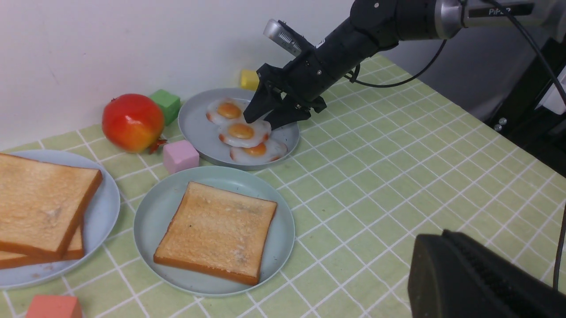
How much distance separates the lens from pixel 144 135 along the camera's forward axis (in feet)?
1.691

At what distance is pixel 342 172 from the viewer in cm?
61.5

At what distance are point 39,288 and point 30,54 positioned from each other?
261mm

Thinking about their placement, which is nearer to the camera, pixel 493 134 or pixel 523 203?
pixel 523 203

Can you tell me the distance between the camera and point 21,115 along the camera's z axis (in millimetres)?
498

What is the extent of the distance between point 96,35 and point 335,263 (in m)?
0.407

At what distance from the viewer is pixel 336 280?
47.2 cm

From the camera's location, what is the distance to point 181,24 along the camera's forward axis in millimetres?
565

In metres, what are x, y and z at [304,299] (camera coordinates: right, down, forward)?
(0.020, 0.151, 0.445)

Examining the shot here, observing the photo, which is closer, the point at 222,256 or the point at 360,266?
the point at 222,256

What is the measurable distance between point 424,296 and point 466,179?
2.042 ft

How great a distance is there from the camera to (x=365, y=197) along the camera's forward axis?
0.585 metres

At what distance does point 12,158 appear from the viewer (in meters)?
0.454

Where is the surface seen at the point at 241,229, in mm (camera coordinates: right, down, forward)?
(-52, 78, 469)

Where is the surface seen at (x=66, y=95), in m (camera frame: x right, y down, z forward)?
(-0.284, -0.089, 0.520)

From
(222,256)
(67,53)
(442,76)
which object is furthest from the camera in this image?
(442,76)

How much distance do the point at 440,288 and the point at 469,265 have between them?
0.039 ft

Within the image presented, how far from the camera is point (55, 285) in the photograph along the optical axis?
39.9 cm

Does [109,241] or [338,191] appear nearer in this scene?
[109,241]

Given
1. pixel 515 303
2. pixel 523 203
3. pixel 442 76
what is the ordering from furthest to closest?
pixel 442 76 → pixel 523 203 → pixel 515 303

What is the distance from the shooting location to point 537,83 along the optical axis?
76.6 centimetres

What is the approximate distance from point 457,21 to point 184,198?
0.375m
